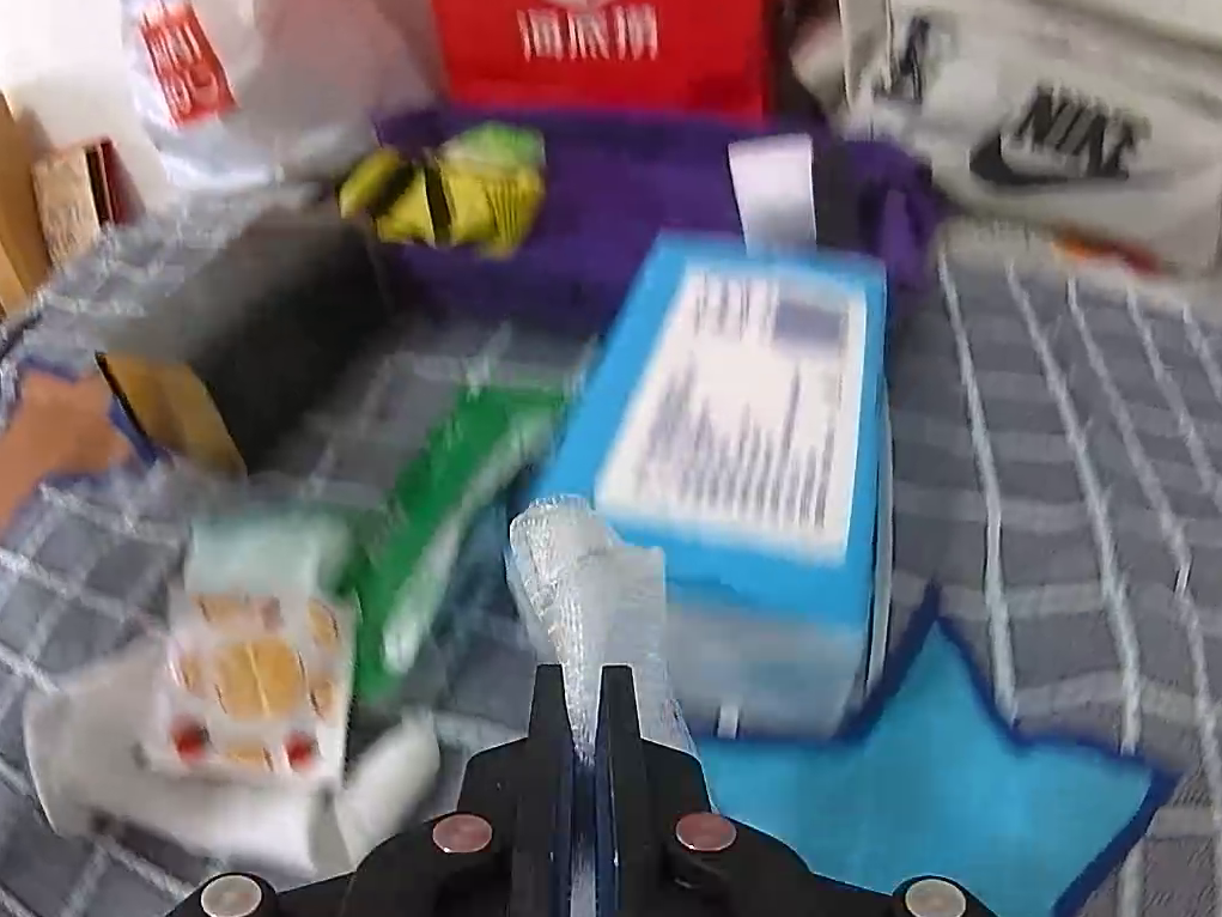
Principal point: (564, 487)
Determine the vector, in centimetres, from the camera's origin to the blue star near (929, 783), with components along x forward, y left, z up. 17.7, -9.5, -7.8
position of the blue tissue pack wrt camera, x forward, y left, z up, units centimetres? 19.7, -3.8, 1.8
